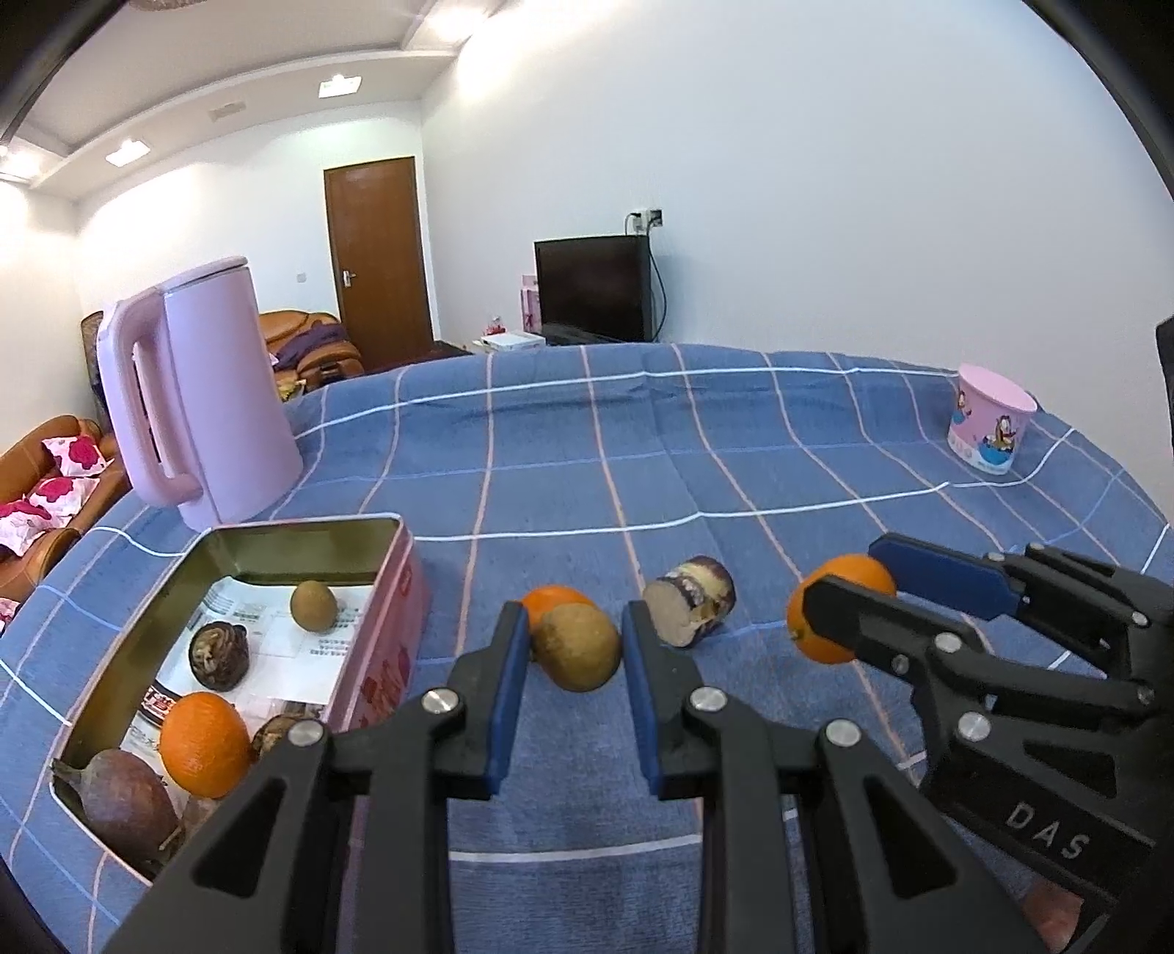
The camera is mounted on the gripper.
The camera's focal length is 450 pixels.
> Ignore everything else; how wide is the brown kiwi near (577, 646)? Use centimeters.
2.3 cm
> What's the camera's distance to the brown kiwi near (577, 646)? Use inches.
4.4 in
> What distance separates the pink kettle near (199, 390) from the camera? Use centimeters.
24.5 cm
